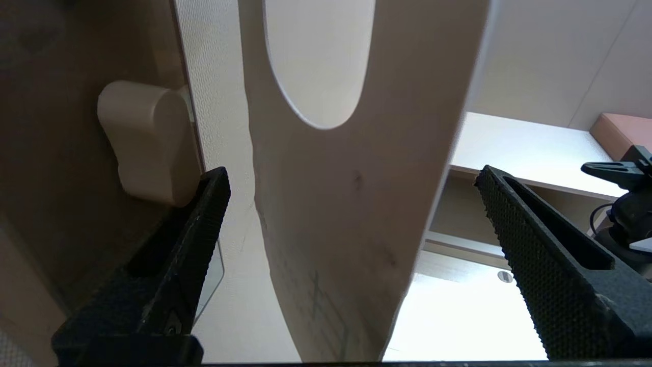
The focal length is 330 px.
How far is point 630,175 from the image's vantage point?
486 millimetres

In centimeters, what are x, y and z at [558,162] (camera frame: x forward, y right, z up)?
(117.8, 83.6, 9.2)

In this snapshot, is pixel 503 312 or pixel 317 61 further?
pixel 503 312

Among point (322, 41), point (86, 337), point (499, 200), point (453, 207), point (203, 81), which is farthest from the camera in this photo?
point (453, 207)

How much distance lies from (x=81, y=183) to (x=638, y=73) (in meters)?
1.707

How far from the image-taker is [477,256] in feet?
4.255

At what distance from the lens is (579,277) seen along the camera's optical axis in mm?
77

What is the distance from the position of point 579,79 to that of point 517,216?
154.3 centimetres

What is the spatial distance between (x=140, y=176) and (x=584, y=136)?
1.682 m

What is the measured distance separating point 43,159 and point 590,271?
0.129 metres

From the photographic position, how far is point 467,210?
1.479m

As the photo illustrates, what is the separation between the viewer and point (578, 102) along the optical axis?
1.310 meters

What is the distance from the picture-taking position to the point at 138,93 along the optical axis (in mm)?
80

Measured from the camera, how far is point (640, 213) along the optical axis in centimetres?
49.4

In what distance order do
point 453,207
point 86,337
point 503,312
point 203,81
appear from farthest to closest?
point 453,207 > point 503,312 > point 203,81 > point 86,337

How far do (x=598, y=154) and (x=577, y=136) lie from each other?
13.0 cm

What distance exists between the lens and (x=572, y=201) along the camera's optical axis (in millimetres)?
1202

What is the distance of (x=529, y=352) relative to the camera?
101.1 centimetres

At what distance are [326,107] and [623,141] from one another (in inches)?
48.37

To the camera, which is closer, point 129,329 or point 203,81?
point 129,329

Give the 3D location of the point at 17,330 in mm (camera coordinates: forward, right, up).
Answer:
(87, -84, -38)

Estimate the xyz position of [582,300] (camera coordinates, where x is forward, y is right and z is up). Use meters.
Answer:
(0.074, 0.059, -0.026)

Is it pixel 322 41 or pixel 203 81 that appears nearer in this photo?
pixel 203 81
